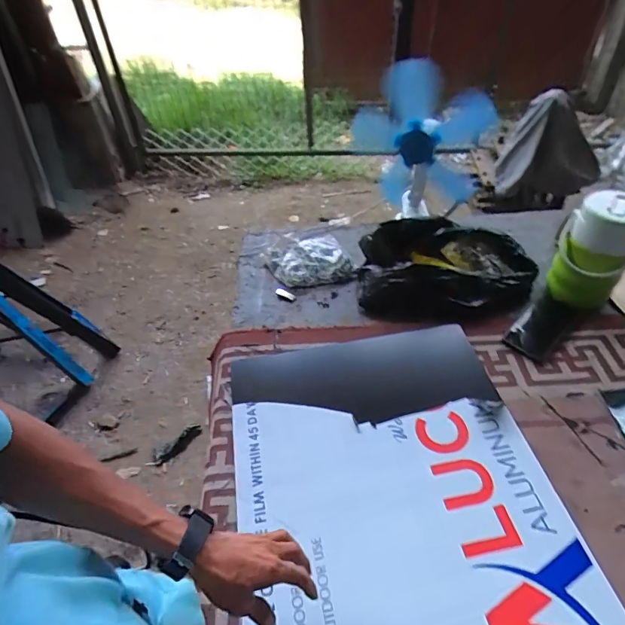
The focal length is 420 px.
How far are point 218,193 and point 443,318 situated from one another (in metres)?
2.235

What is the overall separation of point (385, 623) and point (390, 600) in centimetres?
2.5

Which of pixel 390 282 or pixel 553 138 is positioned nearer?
pixel 390 282

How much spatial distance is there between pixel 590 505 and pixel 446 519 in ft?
0.674

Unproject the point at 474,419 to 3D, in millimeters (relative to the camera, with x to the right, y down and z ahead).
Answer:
(263, 174, 685)

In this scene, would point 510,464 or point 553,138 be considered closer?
point 510,464

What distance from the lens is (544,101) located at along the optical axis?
4.121ft

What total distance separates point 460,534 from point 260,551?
29.2cm

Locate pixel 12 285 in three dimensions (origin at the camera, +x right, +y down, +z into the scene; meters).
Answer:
(-1.113, -0.102, 1.568)

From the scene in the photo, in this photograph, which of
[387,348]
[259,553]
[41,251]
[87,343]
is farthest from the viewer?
[41,251]

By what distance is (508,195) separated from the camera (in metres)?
1.347

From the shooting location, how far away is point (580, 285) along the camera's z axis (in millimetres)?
836

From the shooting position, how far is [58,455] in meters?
0.379

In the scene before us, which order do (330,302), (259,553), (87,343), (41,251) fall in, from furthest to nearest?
(41,251)
(87,343)
(330,302)
(259,553)

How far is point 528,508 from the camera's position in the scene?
0.589 metres

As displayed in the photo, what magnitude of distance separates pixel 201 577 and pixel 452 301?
644 mm

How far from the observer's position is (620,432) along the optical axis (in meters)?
0.658

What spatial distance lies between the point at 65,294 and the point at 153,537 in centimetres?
219.9

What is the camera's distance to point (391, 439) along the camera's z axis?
26.38 inches

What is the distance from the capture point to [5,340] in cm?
188.5

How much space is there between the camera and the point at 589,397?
703 mm

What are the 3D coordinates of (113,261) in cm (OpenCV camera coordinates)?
(-109.3, -27.9, 232.0)

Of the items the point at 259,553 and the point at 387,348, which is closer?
the point at 259,553
